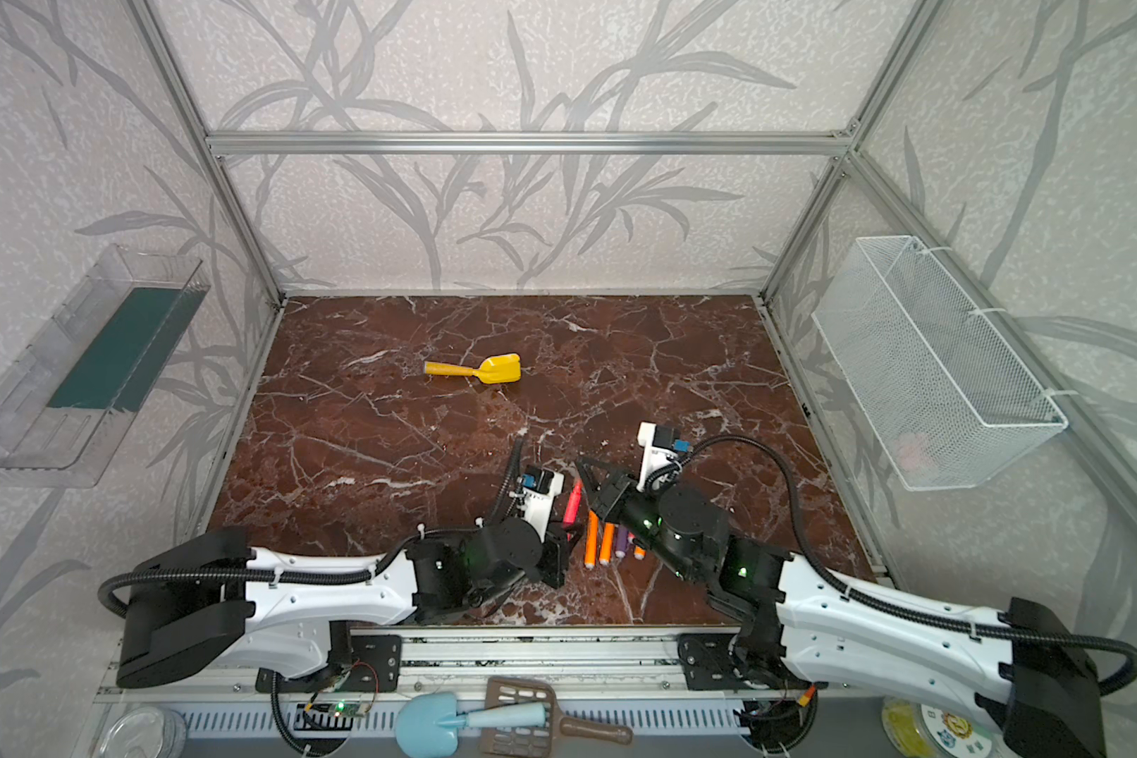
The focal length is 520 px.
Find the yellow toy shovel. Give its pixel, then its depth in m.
(500, 368), 1.099 m
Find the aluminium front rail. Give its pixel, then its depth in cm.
(717, 662), 74.2 cm
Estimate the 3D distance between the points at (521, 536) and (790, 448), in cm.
66.6
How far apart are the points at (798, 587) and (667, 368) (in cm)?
60.1
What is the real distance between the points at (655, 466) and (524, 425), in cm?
36.8
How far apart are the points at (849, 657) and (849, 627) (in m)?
0.097
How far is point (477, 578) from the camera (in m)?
0.586
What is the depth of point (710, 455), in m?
0.973
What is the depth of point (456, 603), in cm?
57.9
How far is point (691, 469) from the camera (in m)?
0.960
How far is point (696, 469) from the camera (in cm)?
95.6
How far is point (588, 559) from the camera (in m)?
0.845
